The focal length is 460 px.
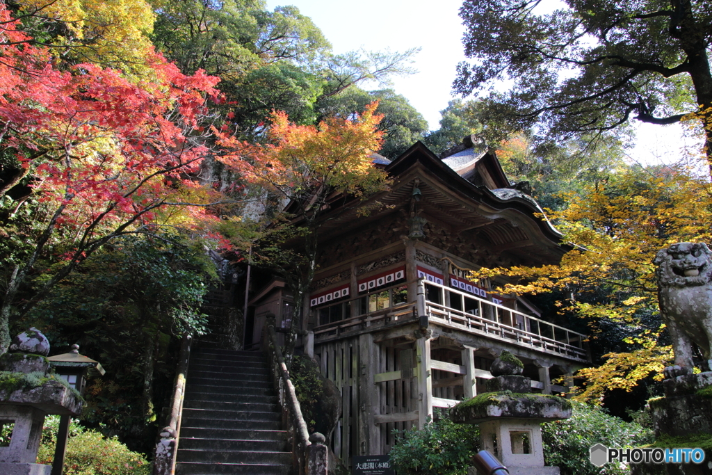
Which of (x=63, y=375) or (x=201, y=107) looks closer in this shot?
(x=63, y=375)

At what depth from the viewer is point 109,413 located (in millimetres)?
9711

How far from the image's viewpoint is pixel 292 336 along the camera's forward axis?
10.4 m

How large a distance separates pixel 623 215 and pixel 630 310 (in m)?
2.49

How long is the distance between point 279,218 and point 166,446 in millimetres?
7227

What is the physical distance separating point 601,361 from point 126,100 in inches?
630

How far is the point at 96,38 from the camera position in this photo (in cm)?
1183

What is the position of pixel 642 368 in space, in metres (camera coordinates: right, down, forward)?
(5.51, 2.53, 8.87)

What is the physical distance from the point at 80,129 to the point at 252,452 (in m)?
6.70

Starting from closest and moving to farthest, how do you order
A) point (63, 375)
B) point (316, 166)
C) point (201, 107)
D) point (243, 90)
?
1. point (63, 375)
2. point (316, 166)
3. point (201, 107)
4. point (243, 90)

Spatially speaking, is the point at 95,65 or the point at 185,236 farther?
the point at 185,236

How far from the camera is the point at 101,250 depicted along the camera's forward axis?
34.4ft

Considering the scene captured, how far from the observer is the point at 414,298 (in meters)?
11.5

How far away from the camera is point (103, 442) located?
8312 mm

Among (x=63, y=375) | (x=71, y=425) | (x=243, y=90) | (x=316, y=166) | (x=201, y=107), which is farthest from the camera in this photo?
(x=243, y=90)

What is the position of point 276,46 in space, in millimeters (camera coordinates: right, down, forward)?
(-4453, -10696, 25812)

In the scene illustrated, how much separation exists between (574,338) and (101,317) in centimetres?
1500

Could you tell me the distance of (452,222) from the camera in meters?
13.3

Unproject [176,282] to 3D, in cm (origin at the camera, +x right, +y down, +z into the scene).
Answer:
(-395, 98, 1019)

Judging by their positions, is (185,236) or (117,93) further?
(185,236)

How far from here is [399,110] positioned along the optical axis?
29.7m

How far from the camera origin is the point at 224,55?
21.8 meters

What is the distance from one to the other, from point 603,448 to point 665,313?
267 cm
